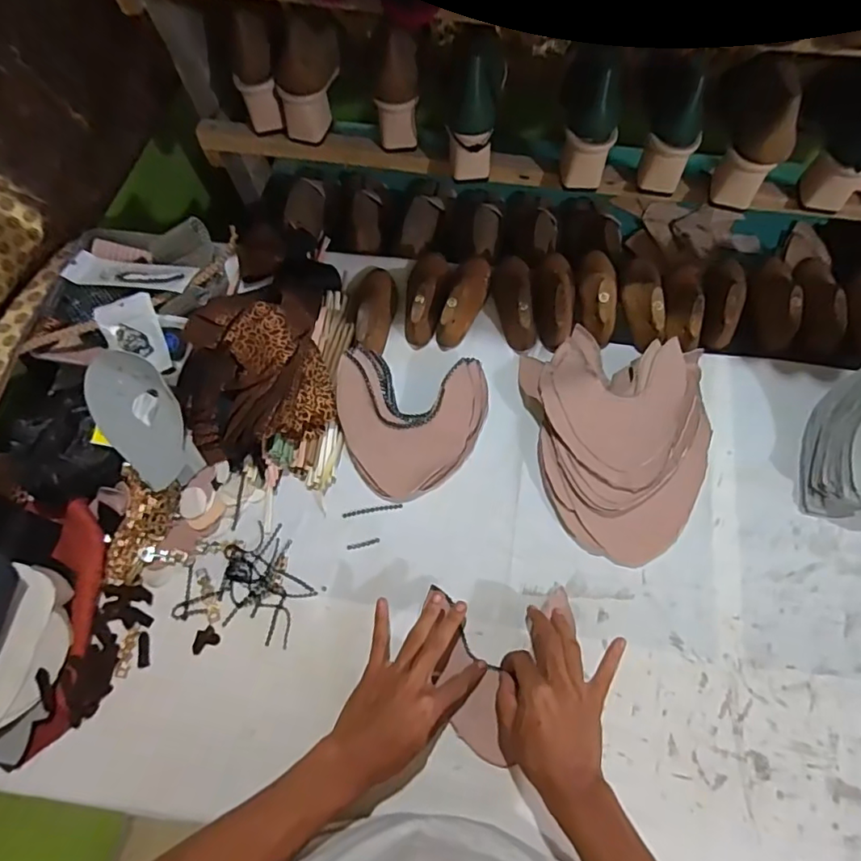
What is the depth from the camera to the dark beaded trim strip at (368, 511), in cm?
63.9
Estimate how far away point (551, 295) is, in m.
0.675
